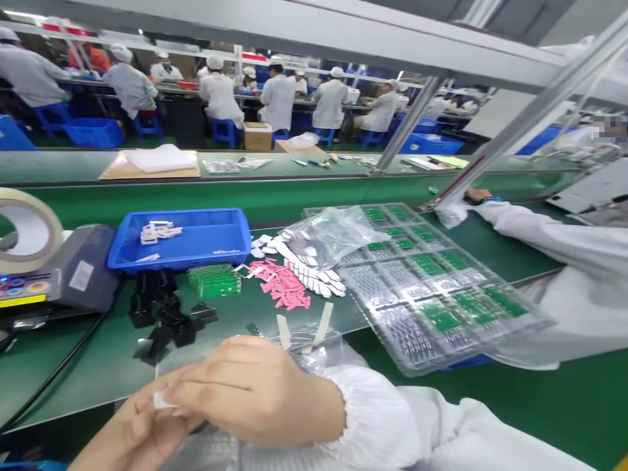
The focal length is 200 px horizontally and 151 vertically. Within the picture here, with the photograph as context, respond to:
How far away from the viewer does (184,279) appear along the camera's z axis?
1.223ft

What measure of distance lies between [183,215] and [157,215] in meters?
0.055

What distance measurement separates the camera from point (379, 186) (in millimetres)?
1096

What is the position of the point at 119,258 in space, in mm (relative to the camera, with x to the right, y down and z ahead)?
(-358, 57, 326)

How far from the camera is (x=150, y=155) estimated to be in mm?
744

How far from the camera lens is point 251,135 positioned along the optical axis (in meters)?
2.882

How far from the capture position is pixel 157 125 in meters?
2.627

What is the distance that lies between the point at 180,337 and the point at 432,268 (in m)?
0.593

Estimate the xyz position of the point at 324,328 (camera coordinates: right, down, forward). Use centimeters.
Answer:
(1.7, 22.0, 37.8)

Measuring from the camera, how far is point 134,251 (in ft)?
1.241

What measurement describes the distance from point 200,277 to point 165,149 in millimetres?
898

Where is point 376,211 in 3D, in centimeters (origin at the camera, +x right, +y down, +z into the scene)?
(20.2, -11.0, 72.3)

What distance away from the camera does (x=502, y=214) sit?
0.817 meters

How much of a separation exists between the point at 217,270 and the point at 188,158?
769 millimetres

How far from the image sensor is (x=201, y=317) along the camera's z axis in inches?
12.96

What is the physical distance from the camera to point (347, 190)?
1.038 metres
